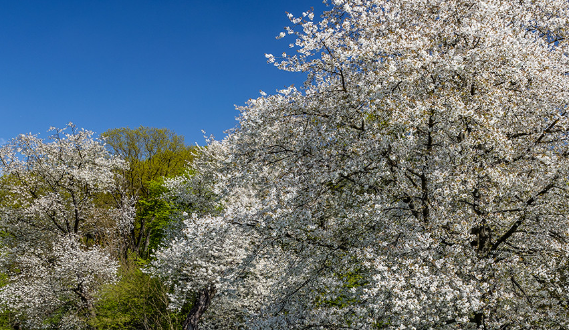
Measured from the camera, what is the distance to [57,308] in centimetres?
4636

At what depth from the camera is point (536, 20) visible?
64.2 feet

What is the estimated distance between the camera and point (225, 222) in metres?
23.7

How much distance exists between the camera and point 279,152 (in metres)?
19.5

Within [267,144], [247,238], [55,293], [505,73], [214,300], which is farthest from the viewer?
[55,293]

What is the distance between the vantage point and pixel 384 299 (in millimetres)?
15569

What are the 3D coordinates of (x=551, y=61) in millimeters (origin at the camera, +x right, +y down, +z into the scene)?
(8072, -3137, 16899)

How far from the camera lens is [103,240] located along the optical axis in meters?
50.4

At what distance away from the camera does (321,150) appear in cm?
1804

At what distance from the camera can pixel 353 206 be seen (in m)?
17.4

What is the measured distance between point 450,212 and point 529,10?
791 centimetres

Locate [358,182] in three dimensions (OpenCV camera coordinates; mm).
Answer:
(2291, 511, 17700)

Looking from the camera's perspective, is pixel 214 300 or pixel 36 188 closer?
pixel 214 300

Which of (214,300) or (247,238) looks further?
(214,300)

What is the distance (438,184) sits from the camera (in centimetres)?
1587

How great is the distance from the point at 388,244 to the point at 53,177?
1408 inches

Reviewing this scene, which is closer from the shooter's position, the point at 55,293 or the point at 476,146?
the point at 476,146

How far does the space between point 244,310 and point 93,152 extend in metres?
20.7

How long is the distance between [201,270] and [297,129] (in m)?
15.0

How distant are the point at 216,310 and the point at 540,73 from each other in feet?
85.6

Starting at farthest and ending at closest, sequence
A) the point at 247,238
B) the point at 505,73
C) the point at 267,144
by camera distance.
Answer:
the point at 247,238
the point at 267,144
the point at 505,73

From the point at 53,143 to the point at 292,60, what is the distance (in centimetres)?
3298

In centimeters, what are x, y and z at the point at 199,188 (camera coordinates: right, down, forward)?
(-635, 173, 4509)
